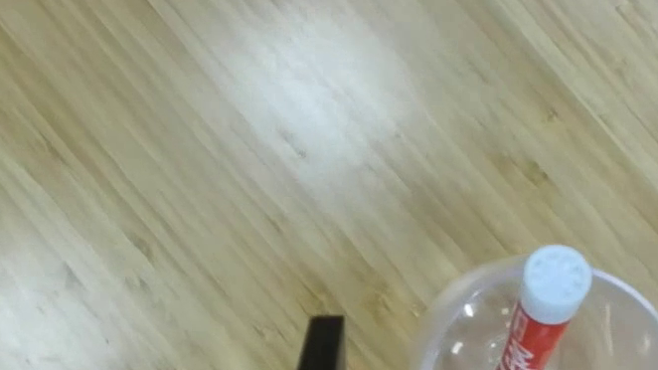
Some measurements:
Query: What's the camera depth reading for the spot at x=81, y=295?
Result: Along the camera's viewing axis, the spot at x=81, y=295 is 36.4 centimetres out.
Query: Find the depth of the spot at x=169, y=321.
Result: The range from the camera to the spot at x=169, y=321 is 35.8 centimetres.
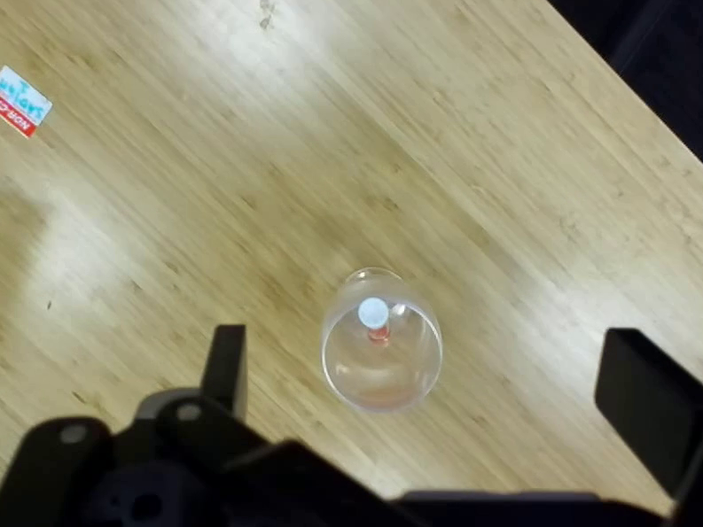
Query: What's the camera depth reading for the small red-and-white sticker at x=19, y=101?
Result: Along the camera's viewing axis, the small red-and-white sticker at x=19, y=101 is 52.9 centimetres out.
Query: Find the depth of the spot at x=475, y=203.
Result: The range from the camera to the spot at x=475, y=203 is 54.4 centimetres.
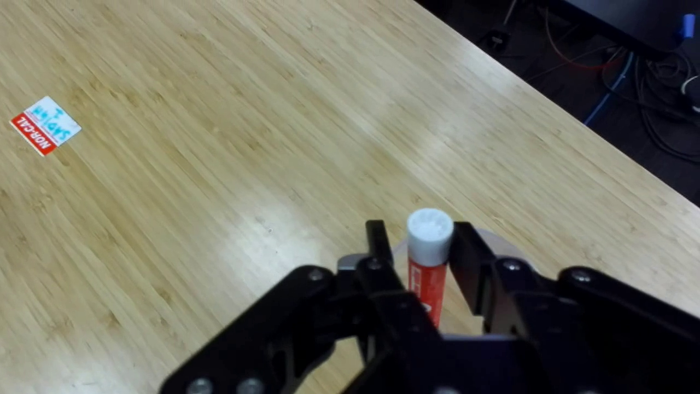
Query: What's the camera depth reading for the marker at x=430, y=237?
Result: Along the camera's viewing axis, the marker at x=430, y=237 is 15.1 centimetres out.
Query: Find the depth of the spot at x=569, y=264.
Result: The range from the camera to the spot at x=569, y=264 is 31.7 centimetres.
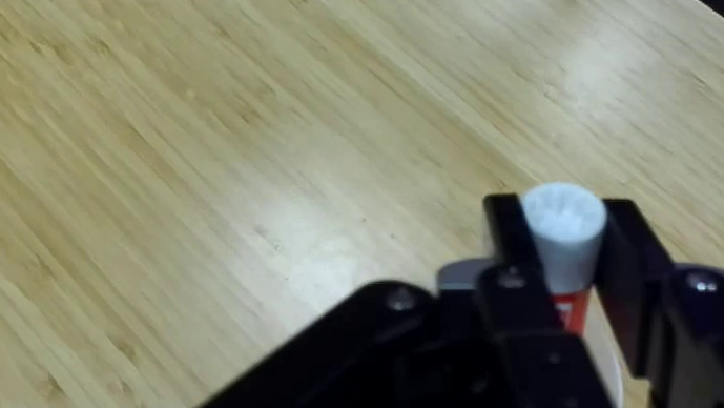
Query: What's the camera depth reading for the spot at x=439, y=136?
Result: Along the camera's viewing axis, the spot at x=439, y=136 is 41.8 centimetres out.
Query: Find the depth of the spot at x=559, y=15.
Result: The range from the camera to the spot at x=559, y=15 is 43.6 centimetres.
